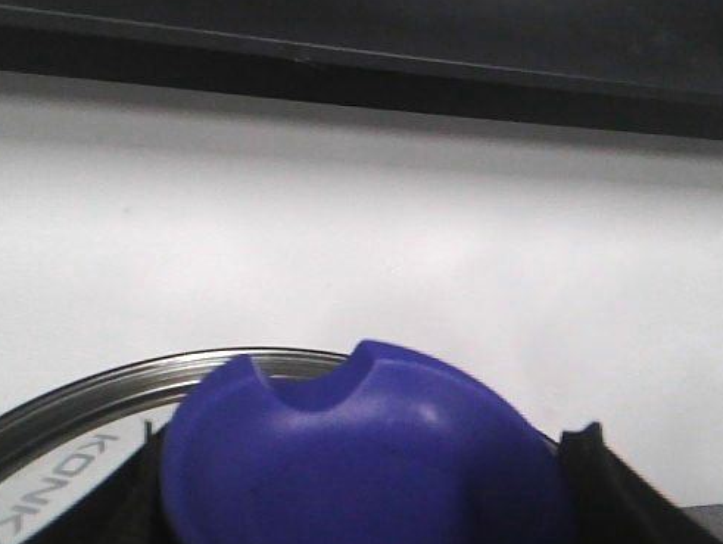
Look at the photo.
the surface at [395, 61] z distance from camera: 27.2 centimetres
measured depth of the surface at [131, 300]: 36.2 centimetres
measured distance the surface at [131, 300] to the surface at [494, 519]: 28.7 centimetres
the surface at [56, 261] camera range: 34.4 centimetres
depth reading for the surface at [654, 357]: 47.3 centimetres
